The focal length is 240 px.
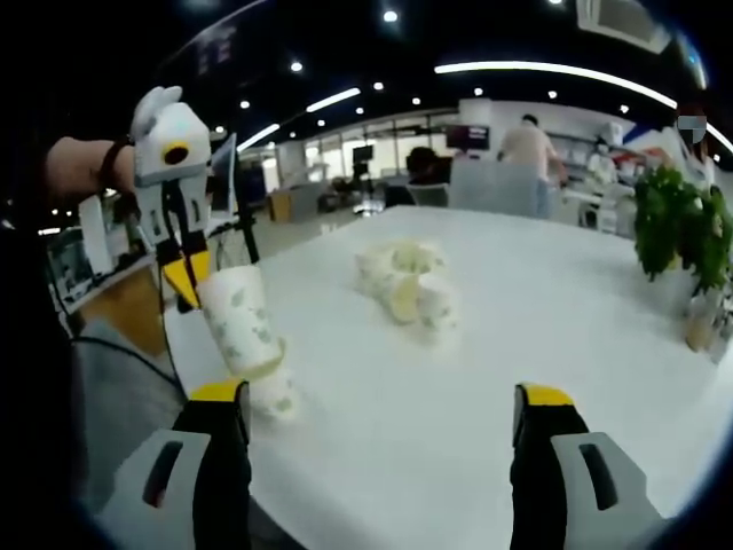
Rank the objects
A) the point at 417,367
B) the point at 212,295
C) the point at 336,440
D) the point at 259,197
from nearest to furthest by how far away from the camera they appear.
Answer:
the point at 212,295
the point at 336,440
the point at 417,367
the point at 259,197

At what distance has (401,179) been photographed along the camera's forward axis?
15.593 ft

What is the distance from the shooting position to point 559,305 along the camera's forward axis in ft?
1.119

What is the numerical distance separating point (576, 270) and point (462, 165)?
2.757 feet

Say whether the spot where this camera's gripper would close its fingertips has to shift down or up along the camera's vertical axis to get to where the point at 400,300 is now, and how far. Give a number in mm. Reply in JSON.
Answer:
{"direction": "up", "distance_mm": 25}

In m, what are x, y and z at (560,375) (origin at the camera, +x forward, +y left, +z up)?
(0.217, -0.221, -0.116)

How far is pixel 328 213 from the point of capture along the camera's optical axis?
5.317 m

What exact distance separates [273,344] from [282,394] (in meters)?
0.054

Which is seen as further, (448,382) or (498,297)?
(498,297)

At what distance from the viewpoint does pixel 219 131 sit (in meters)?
3.788

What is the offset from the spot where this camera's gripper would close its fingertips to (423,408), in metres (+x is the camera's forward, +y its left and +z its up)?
(0.093, -0.034, -0.076)

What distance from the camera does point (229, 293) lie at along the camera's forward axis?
0.561 ft

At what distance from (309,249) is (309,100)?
4.967m

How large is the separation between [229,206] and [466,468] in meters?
0.724

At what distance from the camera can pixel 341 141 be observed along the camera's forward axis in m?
5.258

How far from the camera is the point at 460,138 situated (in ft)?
8.236

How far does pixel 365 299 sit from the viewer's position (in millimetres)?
432

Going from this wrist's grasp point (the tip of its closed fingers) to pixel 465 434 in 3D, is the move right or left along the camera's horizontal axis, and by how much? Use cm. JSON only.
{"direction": "right", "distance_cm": 7.0}

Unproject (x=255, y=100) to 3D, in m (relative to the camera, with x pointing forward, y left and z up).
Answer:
(3.336, 2.393, 3.503)

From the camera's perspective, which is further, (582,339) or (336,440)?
(582,339)

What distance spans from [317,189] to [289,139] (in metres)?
1.693

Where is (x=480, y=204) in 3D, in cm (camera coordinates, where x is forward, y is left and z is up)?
(106.3, -49.1, 36.1)

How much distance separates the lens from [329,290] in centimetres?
47.8

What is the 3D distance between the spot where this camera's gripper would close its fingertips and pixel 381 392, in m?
0.138

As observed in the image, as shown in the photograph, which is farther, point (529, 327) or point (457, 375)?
point (529, 327)

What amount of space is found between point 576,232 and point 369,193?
15.942 feet

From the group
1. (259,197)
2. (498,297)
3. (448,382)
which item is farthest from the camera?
(259,197)
